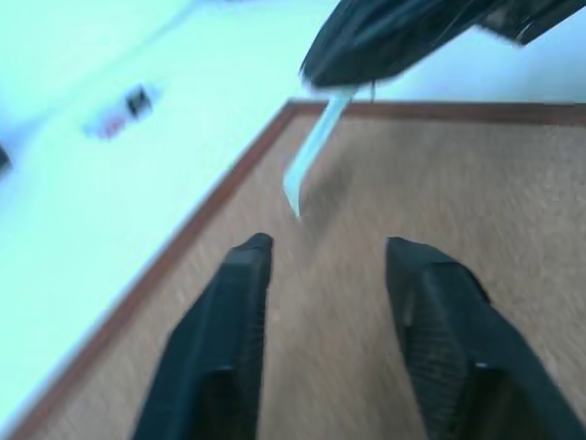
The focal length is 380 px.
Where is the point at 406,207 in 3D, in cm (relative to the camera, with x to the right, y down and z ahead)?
(6.1, -0.7, 20.6)

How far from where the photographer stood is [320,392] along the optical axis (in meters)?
0.15

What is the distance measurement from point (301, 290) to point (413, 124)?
0.463 feet

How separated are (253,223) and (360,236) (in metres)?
0.07

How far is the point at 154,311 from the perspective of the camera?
0.697 feet

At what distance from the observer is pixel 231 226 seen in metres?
0.24

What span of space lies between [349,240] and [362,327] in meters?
0.05

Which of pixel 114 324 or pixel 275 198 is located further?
pixel 275 198

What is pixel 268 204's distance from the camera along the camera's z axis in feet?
0.80

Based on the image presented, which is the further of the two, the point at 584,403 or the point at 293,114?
the point at 293,114

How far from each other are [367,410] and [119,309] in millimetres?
151

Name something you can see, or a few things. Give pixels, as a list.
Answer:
- green note (314, 152)

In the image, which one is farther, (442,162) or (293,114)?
(293,114)

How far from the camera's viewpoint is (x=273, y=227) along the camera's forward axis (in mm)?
229

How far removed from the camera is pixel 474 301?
0.07 meters

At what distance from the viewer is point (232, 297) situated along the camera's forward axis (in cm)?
7.4

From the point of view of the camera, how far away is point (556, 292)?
0.495 ft

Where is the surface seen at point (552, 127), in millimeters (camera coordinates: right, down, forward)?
(148, -53, 213)
